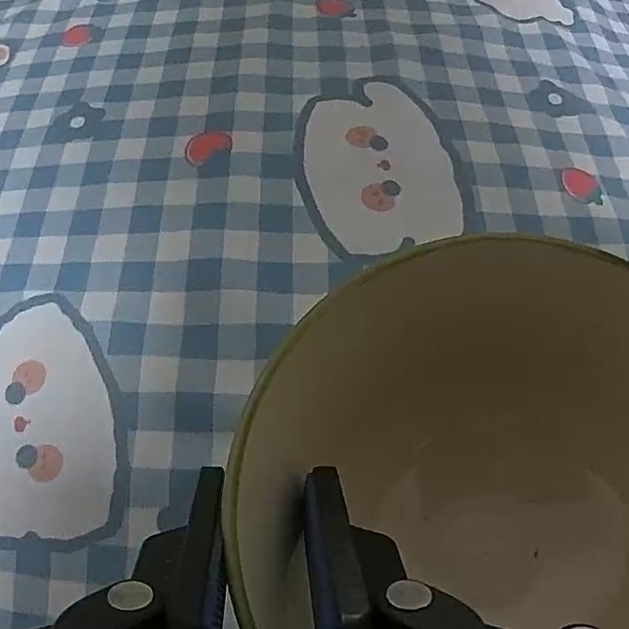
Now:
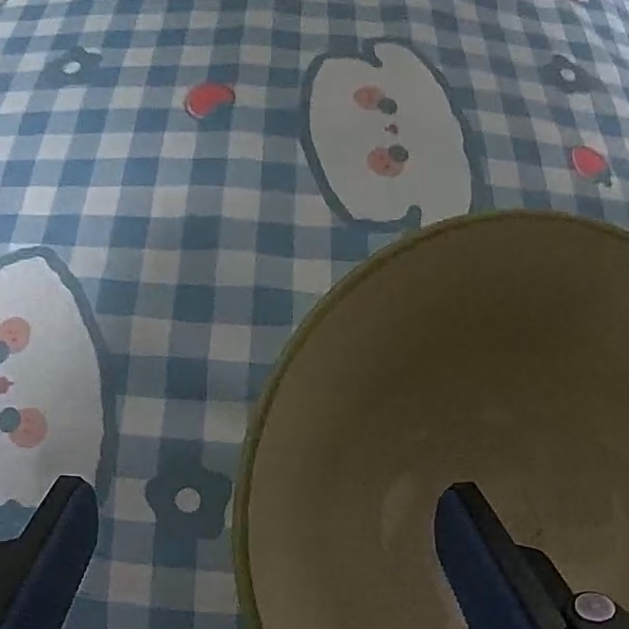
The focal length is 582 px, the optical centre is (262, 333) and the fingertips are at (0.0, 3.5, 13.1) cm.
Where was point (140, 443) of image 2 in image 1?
[151, 475]
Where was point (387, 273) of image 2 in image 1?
[360, 296]
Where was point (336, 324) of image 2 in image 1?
[313, 345]
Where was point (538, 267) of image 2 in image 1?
[509, 283]
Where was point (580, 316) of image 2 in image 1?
[555, 327]
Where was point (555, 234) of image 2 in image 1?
[527, 255]
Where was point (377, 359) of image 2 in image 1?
[358, 378]
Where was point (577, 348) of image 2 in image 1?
[556, 359]
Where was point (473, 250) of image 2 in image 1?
[446, 273]
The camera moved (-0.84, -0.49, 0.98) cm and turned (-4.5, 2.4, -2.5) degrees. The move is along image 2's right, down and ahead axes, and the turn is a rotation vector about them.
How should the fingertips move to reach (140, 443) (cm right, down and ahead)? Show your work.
Same point in image 1: (151, 475)
Lens distortion: small
With the camera's turn undone = (151, 475) rotated by (4.5, -2.4, 2.5) degrees = (122, 423)
Parallax in y = 423 - 443 = -20 px
Pixels from centre = 423 - 333 = 90 px
Depth = (focal length * move down - pixels from centre * move ahead) / parallax = (582 * (-0.49) - 90 * 0.98) / (-20) = (-285.18 - 88.2) / (-20) = -373.38 / (-20) = 18.7 cm
Right of the camera = (x - centre x) * depth / focal length = (140 - 262) * 18.7 / 582 = -3.9 cm
Down from the camera = (y - centre y) * depth / focal length = (443 - 333) * 18.7 / 582 = 3.5 cm
Offset = (right, down, depth) - fingertips = (-3.9, 3.5, 18.7) - (0.0, 3.5, 13.1) = (-3.9, 0.0, 5.6) cm
Would closing now pinch that exact spot? no
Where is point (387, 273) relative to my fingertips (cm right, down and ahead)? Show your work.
Same point in image 1: (360, 296)
Lens distortion: small
With the camera's turn undone = (360, 296) rotated by (4.5, -2.4, 2.5) degrees = (338, 254)
Parallax in x = 338 - 387 = -49 px
Pixels from centre = 338 - 262 = 76 px
Depth = (focal length * move right - pixels from centre * move ahead) / parallax = (582 * (-0.84) - 76 * 0.98) / (-49) = (-488.88 - 74.48) / (-49) = -563.36 / (-49) = 11.5 cm
Right of the camera = (x - centre x) * depth / focal length = (387 - 262) * 11.5 / 582 = 2.5 cm
Down from the camera = (y - centre y) * depth / focal length = (273 - 333) * 11.5 / 582 = -1.2 cm
Offset = (right, down, depth) - fingertips = (2.5, -1.2, 11.5) - (0.0, 3.5, 13.1) = (2.5, -4.7, -1.6) cm
Would closing now pinch that exact spot? no
